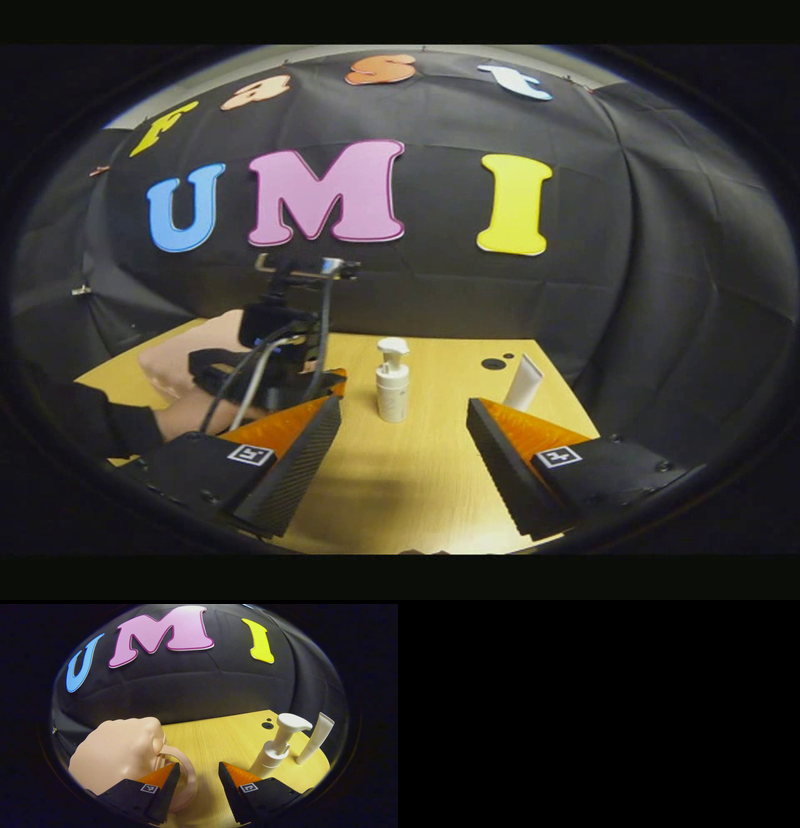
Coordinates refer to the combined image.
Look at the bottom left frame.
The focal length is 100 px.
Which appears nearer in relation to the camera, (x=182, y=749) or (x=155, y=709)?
(x=182, y=749)

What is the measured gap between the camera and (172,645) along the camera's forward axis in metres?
0.226

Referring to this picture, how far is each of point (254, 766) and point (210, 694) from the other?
30.4cm

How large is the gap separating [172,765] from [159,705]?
28.5 centimetres

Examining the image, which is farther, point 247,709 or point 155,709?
point 247,709

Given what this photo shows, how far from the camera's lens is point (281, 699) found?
0.436m

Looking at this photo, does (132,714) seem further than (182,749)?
Yes

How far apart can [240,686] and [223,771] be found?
35.5 cm

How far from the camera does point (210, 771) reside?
20.0cm

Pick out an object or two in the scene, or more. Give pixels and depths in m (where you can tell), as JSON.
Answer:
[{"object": "slim white squeeze tube", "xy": [314, 741]}, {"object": "white pump-dispenser bottle", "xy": [273, 750], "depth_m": 0.095}, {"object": "pale wooden bench", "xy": [217, 741], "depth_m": 0.298}]

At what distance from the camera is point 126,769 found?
9.9cm

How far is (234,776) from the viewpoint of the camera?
9.1 cm

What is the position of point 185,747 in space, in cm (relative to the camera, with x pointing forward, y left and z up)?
(27.8, 4.7, -9.6)

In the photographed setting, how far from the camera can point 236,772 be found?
0.324 ft

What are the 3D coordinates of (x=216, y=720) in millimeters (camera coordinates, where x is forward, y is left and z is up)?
(415, -63, -8)

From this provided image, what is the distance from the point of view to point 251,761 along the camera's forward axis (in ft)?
0.697

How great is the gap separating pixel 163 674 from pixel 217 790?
38.6cm

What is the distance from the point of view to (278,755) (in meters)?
0.087
